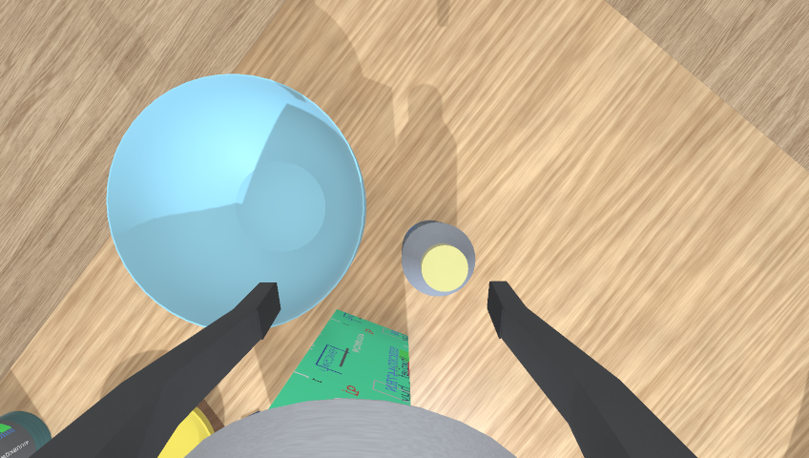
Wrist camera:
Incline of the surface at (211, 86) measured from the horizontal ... 88 degrees
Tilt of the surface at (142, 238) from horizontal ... 83 degrees
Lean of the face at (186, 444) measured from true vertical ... 90 degrees
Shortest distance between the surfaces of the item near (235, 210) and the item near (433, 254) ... 3.3 centimetres
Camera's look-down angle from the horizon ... 87 degrees
